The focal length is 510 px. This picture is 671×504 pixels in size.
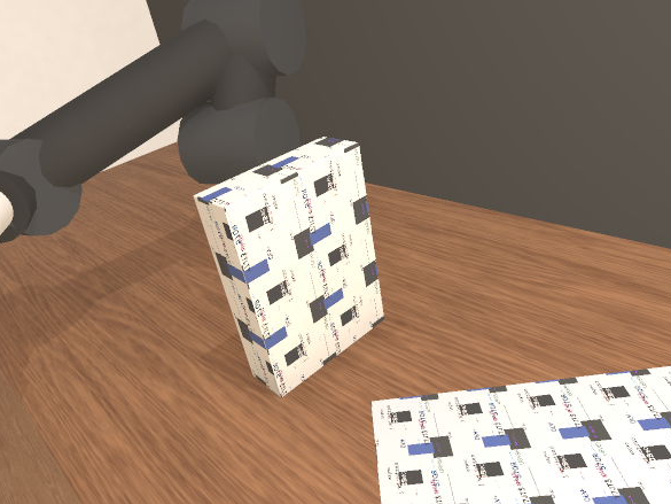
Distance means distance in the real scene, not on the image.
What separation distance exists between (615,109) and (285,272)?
0.47 m

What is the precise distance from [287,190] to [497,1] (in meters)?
0.44

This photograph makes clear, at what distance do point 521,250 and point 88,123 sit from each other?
546 mm

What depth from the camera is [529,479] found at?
1.299 ft

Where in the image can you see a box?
[296, 258]

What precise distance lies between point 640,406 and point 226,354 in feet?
1.35

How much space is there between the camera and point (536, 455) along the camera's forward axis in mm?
413

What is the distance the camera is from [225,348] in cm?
59.3

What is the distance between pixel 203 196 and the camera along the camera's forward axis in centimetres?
43.1

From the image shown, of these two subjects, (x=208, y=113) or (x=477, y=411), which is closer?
(x=477, y=411)

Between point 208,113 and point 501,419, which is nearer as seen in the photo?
point 501,419

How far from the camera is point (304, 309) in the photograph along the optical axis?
19.57 inches

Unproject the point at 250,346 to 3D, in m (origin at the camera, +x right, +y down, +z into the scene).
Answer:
(-0.086, 0.095, 0.507)

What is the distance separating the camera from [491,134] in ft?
2.54

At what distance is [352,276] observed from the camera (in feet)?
1.75

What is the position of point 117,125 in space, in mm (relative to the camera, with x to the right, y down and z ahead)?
(-247, -142, 564)

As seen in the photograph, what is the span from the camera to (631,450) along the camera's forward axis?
40.4cm
